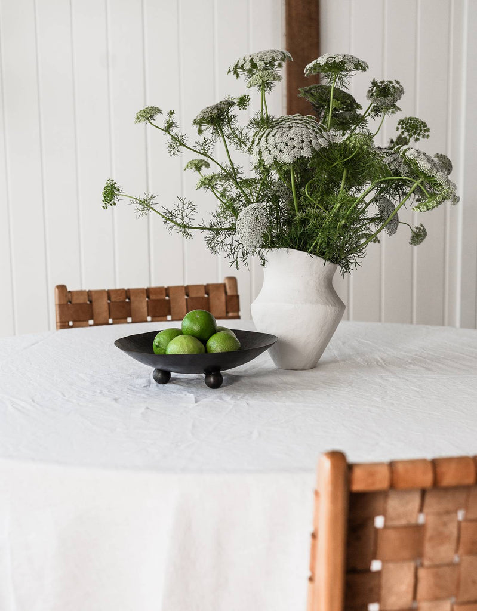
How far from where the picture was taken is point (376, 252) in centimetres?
287

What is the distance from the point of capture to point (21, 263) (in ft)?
9.00

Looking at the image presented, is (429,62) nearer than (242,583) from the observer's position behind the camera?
No

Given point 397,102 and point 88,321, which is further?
point 397,102

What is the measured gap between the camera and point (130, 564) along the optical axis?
2.26 ft

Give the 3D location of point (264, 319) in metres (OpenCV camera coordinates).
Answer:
(0.06, 0.03, 1.26)

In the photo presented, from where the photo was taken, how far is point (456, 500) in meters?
0.44

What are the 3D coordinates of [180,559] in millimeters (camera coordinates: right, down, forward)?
(-66, 288, 668)

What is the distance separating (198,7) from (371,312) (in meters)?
1.64

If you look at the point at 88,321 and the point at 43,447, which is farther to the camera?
the point at 88,321

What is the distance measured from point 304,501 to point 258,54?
0.91 metres

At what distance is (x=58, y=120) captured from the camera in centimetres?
268

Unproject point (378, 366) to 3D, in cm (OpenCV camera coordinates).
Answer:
(30, 13, 127)

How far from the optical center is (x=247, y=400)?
99cm

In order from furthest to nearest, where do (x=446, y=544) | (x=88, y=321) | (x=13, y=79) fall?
(x=13, y=79), (x=88, y=321), (x=446, y=544)

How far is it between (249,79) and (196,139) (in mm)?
1554

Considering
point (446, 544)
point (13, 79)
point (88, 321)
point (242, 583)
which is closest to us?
point (446, 544)

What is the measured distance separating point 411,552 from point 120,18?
9.05ft

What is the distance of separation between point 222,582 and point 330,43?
8.64ft

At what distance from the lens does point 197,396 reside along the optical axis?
1028 mm

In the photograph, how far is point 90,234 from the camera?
9.03 feet

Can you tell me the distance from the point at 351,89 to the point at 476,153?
688 millimetres

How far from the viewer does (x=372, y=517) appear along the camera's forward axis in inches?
17.2
